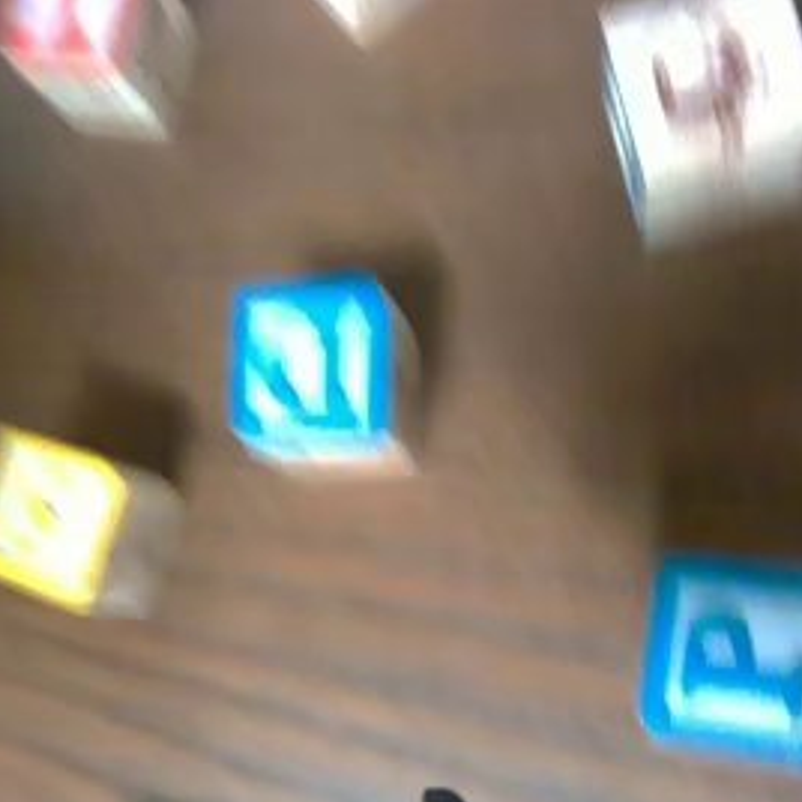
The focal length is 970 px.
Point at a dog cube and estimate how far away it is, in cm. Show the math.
Location: (73, 525)
Edge pixels: (48, 599), (95, 457)
Apparent size = sqrt((95 - 48)^2 + (599 - 457)^2) = 150 px
Physical size: about 3.1 cm
Depth = focal length * physical size / apparent size = 970 * 3.1 / 150 = 20.0 cm
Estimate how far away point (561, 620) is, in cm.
19.7
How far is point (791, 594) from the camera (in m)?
0.156
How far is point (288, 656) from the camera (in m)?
0.215
